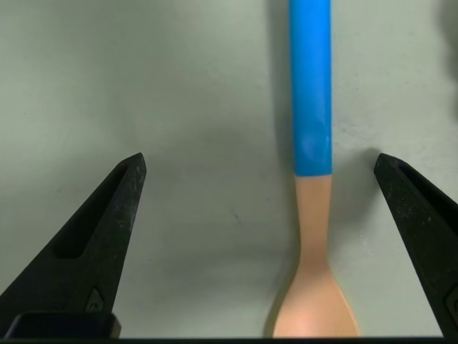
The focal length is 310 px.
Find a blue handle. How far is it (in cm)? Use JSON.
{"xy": [312, 29], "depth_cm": 10.3}
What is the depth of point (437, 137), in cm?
12.2
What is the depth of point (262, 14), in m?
0.120
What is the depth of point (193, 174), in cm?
13.2
